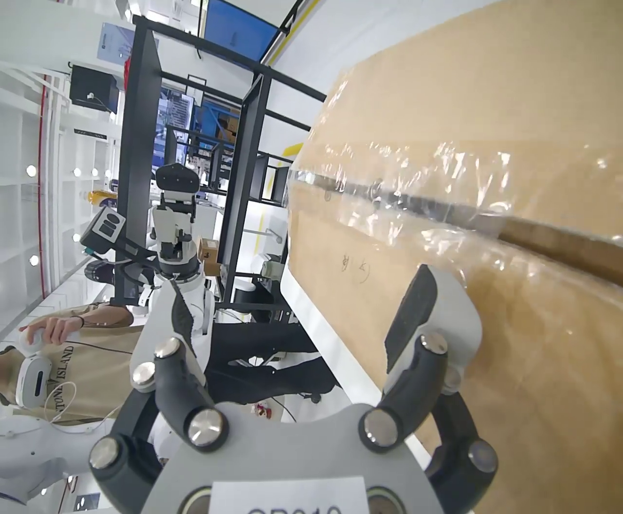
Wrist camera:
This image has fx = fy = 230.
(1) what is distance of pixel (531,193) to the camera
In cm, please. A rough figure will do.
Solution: ~9 cm
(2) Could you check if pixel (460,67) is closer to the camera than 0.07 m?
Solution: No
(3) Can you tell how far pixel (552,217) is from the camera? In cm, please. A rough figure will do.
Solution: ~8 cm
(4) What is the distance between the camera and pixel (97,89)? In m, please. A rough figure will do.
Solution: ~3.07 m
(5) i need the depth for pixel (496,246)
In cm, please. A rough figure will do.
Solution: ~10 cm
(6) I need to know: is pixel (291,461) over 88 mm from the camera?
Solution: No
